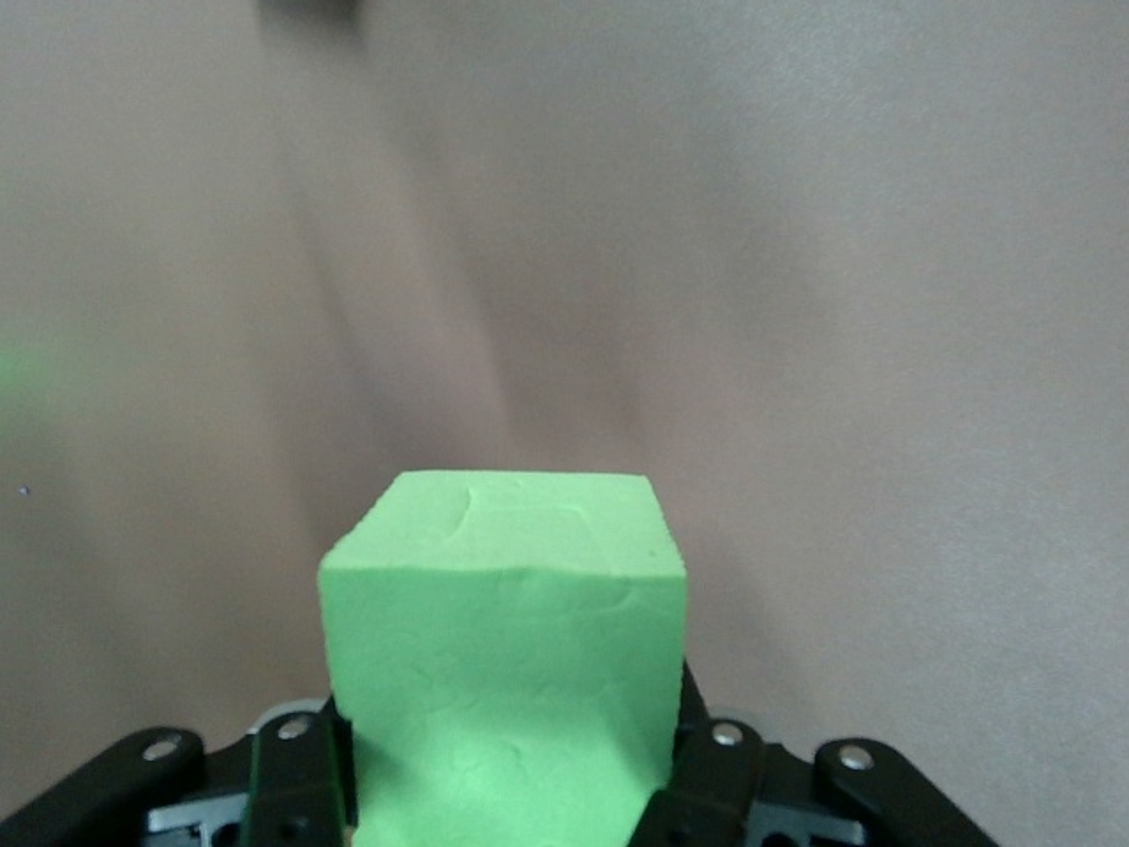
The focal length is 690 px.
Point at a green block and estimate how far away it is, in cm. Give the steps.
Pixel: (503, 609)
Opposite edges: (328, 659), (681, 659)
Size in pixels = 681 − 328 = 353 px
True size ≈ 5.7 cm
Depth = focal length × true size / size in pixels = 690 × 5.7 / 353 = 11.1 cm
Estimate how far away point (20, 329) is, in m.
0.408
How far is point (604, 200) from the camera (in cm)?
26.1
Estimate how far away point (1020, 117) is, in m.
0.207
